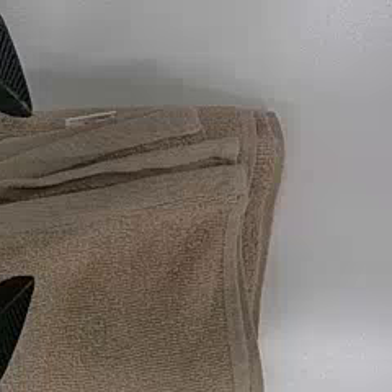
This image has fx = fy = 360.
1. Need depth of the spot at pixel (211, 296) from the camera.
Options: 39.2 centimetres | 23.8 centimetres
23.8 centimetres
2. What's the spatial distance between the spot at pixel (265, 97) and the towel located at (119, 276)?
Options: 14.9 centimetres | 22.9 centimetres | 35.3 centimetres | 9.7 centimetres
14.9 centimetres
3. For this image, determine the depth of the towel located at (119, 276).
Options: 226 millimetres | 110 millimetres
226 millimetres
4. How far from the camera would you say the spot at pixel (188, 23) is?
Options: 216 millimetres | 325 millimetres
216 millimetres
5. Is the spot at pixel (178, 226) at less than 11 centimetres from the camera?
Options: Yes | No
No
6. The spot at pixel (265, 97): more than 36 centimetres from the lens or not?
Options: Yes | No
No
